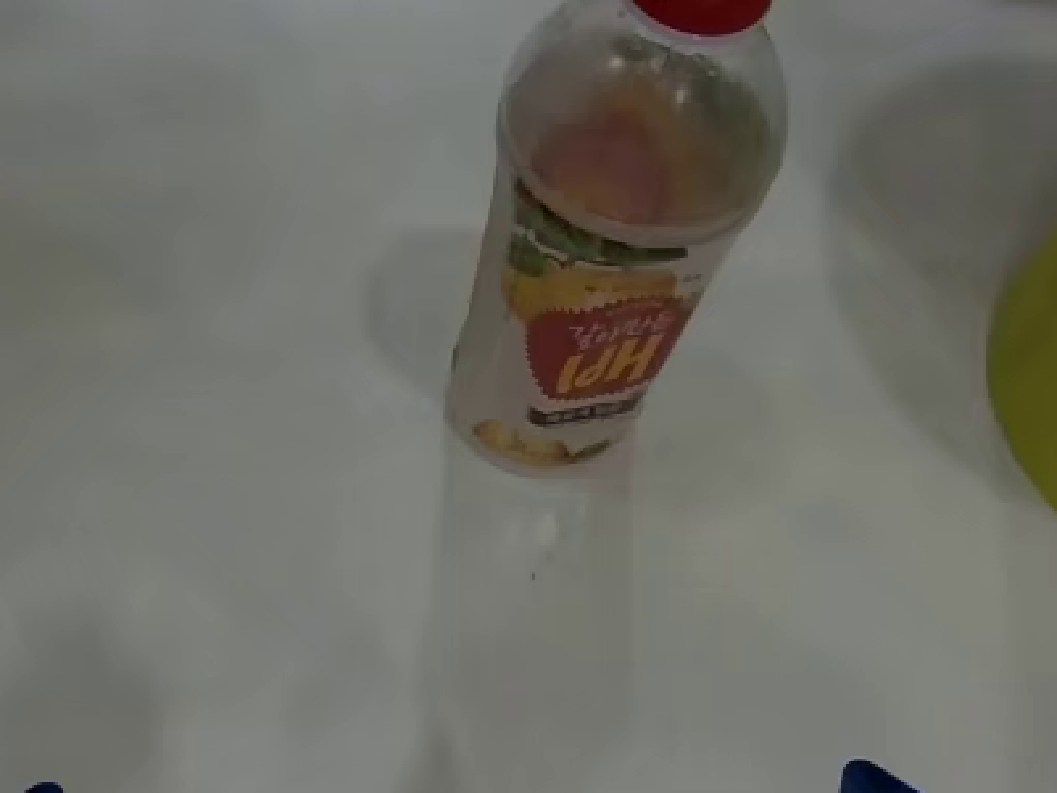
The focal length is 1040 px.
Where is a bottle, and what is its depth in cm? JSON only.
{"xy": [636, 138], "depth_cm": 21.8}
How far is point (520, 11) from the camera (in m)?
0.45
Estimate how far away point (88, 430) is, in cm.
35.4
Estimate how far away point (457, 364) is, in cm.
34.2
